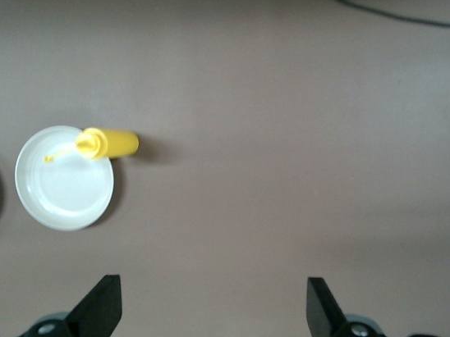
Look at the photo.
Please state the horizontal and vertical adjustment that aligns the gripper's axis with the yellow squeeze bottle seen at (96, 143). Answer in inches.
Go 7.7 in left and 2.4 in up.
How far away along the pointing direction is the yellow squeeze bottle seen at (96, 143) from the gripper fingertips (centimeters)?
Roughly 31.4 cm.
